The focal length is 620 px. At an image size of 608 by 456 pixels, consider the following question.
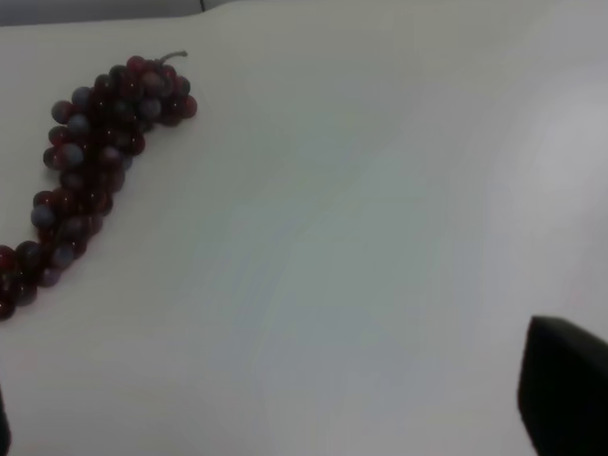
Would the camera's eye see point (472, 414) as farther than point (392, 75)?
No

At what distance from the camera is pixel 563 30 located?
55.3cm

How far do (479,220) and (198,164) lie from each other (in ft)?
0.706

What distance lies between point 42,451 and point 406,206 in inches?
11.16

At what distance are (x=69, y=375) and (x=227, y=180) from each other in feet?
0.582

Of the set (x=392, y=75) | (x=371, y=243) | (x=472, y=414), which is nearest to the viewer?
(x=472, y=414)

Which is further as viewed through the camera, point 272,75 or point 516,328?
point 272,75

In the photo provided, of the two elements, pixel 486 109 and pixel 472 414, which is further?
pixel 486 109

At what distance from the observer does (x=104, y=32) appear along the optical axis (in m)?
0.583

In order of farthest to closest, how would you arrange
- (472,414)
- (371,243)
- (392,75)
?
(392,75)
(371,243)
(472,414)

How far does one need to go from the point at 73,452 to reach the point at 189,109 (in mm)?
267

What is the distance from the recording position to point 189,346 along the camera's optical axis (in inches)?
15.59

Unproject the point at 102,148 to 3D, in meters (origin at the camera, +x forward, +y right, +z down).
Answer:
(0.446, -0.144, -0.057)

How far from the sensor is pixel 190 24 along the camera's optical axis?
0.585 meters

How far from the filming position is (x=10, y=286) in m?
0.408

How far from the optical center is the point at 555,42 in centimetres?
54.5

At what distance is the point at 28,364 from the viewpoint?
15.53 inches

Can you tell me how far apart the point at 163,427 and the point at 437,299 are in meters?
0.189

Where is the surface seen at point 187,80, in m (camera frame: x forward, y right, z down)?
(0.497, -0.092, -0.117)

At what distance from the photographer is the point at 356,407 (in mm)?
368

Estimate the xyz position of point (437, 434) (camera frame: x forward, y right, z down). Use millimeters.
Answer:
(357, 77, 119)

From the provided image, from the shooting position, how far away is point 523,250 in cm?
42.6

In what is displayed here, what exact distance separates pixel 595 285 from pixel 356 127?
210mm
